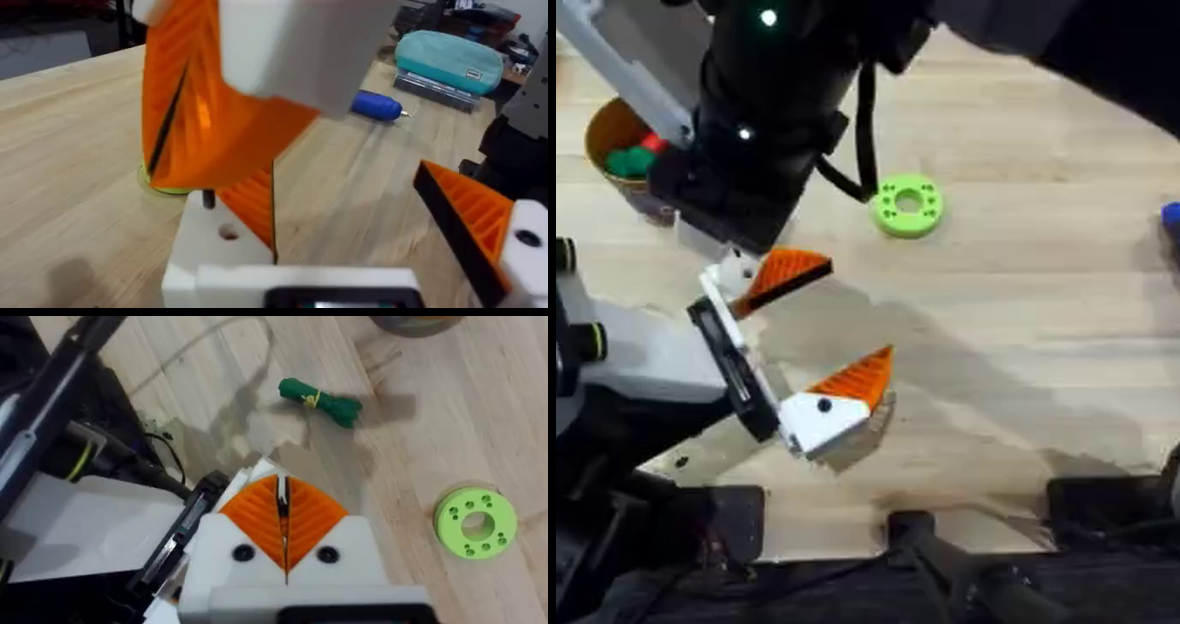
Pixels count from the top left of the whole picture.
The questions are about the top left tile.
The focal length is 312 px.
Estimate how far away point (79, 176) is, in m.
0.37
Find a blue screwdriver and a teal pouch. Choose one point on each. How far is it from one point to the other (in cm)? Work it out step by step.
Blue screwdriver: at (375, 104), depth ≈ 59.6 cm
Teal pouch: at (450, 56), depth ≈ 72.9 cm
Gap across the image ≈ 25.8 cm
Depth gap = 72.9 - 59.6 = 13.3 cm
Straight-line distance = √(gap across the image² + depth gap²) = √(25.8² + 13.3²) = 29.0 cm
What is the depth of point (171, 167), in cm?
11.3
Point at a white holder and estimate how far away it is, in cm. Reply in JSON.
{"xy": [222, 251], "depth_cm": 11.0}
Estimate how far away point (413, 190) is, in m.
0.46
